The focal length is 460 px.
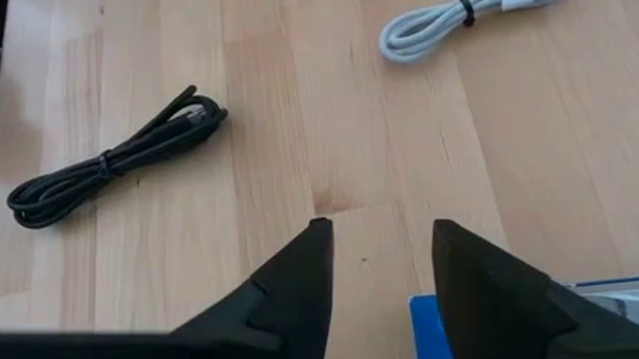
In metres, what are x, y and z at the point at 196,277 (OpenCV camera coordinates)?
(-0.064, 0.052, 0.248)

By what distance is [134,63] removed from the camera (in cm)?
30.0

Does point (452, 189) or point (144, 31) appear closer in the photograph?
point (452, 189)

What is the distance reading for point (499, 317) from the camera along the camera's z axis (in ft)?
0.236

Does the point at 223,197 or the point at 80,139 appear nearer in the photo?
the point at 223,197

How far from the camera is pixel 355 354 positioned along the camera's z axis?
0.217 metres

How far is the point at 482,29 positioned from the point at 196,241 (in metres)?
0.195

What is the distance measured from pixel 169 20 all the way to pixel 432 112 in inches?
7.16

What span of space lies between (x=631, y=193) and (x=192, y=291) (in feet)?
0.729

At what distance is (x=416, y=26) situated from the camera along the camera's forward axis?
0.250 metres

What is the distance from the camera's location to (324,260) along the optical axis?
0.297ft

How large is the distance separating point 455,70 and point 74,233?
0.772 ft

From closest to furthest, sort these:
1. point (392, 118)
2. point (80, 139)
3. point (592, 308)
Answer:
point (592, 308) → point (392, 118) → point (80, 139)

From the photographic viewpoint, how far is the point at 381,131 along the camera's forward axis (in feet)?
0.805

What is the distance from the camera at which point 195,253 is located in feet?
0.826

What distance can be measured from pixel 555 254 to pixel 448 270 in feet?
0.469

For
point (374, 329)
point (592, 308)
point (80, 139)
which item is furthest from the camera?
point (80, 139)

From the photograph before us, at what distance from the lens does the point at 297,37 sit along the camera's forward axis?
27.5cm

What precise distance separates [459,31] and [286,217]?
140mm

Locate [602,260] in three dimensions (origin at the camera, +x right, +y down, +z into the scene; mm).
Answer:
(129, 37, 202)

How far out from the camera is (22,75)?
0.320 m

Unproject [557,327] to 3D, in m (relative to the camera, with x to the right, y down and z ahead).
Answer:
(0.032, 0.020, 0.060)

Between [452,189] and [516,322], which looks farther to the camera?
[452,189]
